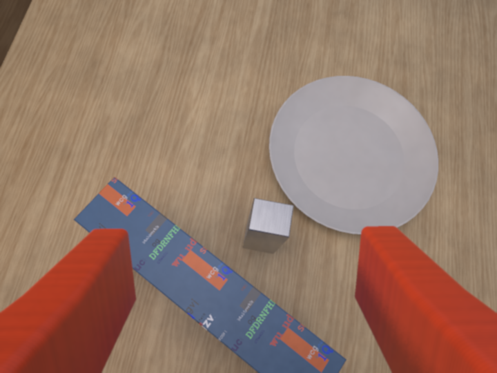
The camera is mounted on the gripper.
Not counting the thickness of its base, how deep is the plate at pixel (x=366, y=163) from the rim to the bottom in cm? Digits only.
1.5
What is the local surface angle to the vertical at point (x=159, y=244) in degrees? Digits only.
90
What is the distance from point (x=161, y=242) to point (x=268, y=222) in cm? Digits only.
7.5
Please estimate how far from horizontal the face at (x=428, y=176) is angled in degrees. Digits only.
32
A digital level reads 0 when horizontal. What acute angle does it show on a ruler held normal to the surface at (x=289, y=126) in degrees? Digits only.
63
